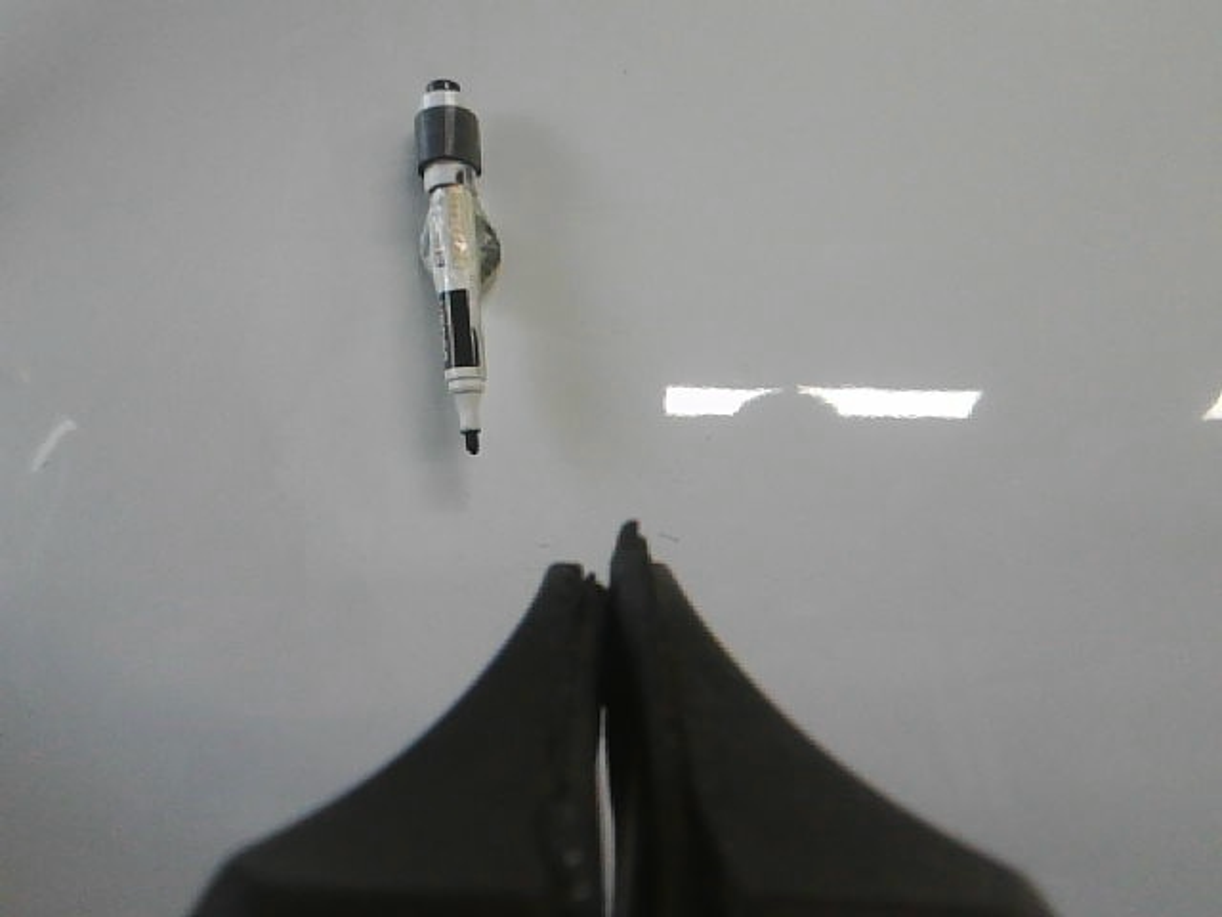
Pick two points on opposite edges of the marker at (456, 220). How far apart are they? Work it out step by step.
Real size ~ 11.3 cm
Edge pixels: (431, 81), (485, 381)
Apparent size = sqrt((485 - 431)**2 + (381 - 81)**2) = 305 px
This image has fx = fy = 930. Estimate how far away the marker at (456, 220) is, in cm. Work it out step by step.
Distance from the camera = focal length * real size / apparent size = 930 * 11.3 / 305 = 34.5 cm
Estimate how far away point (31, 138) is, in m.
0.372
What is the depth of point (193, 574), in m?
0.358
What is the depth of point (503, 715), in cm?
8.5
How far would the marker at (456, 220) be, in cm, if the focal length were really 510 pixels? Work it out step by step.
Distance from the camera = focal length * real size / apparent size = 510 * 11.3 / 305 = 18.9 cm
